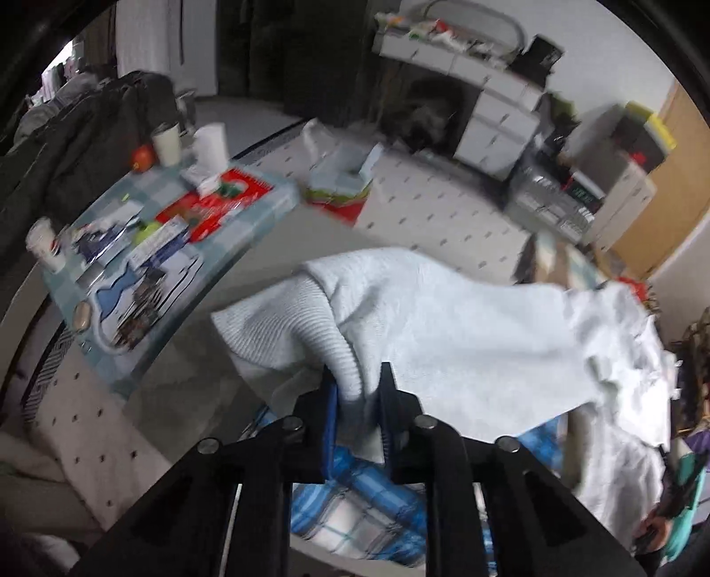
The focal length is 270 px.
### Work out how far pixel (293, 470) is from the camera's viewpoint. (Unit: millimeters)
approx. 60 mm

